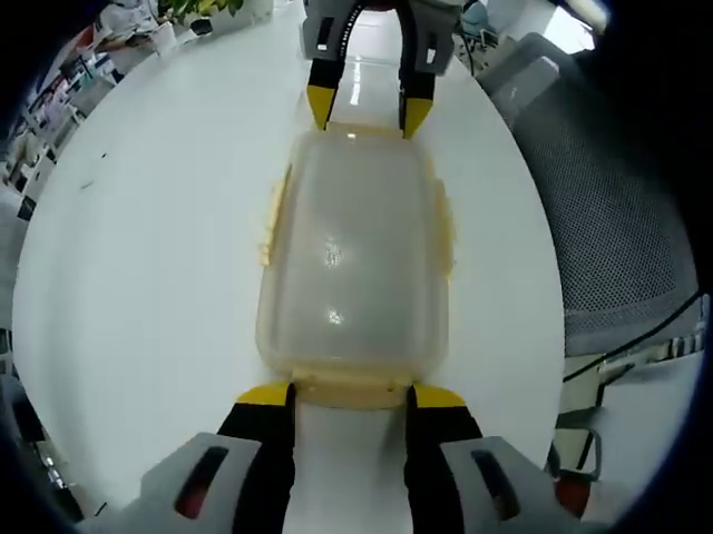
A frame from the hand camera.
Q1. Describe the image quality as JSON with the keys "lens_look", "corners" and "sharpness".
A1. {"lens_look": "wide-angle, fisheye-like", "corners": "dark", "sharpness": "somewhat soft"}

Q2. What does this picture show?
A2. A gripper with yellow-tipped fingers is at the near end of a translucent plastic container with pale yellow latches on a white table, while another similar gripper is at the far end.

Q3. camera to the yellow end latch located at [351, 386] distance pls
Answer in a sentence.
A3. The range from the camera to the yellow end latch located at [351, 386] is 11.2 cm.

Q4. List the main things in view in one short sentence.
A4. There are two grippers with yellow tips, a translucent container with pale yellow latches, a white table, a grey mesh chair and a green plant.

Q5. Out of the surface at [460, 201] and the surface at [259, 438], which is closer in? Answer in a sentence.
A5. Between the surface at [259, 438] and the surface at [460, 201], the nearer to the camera turns out to be the surface at [259, 438].

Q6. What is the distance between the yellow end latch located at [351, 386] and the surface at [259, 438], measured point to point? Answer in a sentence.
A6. Measured in 3D, the distance from the yellow end latch located at [351, 386] to the surface at [259, 438] is 6.0 cm.

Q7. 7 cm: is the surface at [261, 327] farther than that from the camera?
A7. Yes.

